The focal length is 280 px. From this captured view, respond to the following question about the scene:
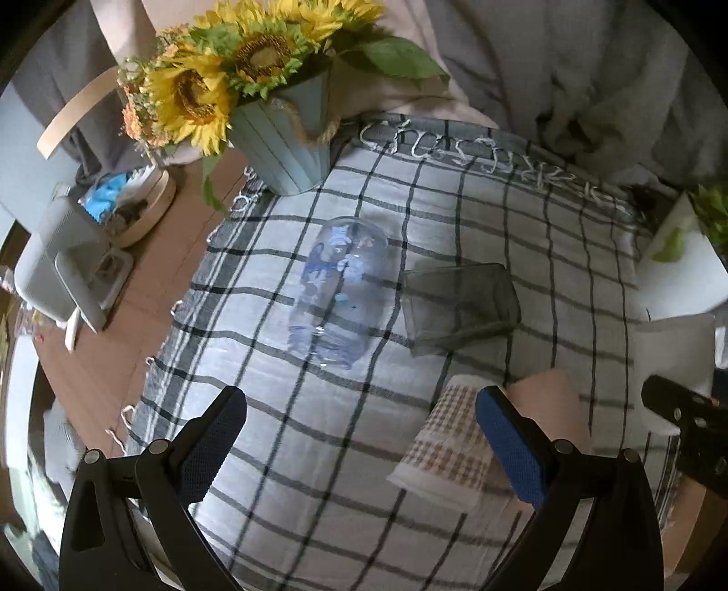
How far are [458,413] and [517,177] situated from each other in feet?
1.091

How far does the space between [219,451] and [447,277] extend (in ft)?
0.638

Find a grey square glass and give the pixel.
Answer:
(460,305)

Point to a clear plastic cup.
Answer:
[337,291]

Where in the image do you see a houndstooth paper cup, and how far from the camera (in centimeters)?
[448,448], 15.7 centimeters

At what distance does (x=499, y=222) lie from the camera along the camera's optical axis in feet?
0.963

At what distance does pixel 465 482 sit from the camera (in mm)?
142

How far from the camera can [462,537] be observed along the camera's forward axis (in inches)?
6.69

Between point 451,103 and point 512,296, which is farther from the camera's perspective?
point 451,103

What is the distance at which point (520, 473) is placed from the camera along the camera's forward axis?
64 millimetres

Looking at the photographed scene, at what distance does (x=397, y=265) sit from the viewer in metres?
0.283

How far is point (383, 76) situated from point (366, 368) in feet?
1.176

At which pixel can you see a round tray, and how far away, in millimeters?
(141, 209), 352 millimeters

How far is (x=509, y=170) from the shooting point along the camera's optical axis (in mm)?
321

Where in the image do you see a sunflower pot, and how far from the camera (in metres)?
[287,150], 0.267 metres

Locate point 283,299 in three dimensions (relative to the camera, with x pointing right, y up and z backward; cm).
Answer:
(-7.9, 0.9, -27.9)

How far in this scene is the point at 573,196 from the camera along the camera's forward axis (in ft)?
0.967

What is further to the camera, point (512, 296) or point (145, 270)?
point (145, 270)

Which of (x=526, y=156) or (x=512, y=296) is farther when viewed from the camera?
(x=526, y=156)

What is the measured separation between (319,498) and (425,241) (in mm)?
276

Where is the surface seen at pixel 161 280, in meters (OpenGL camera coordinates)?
(-0.283, 0.040, -0.323)

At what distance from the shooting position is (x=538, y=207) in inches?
11.78
